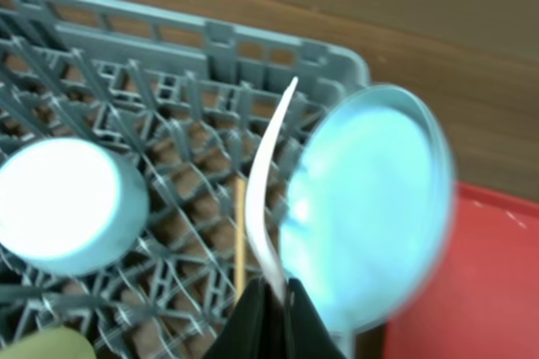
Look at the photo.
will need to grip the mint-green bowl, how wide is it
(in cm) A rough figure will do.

12

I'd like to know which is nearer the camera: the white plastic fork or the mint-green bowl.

white plastic fork

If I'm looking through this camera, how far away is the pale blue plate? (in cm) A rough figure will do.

25

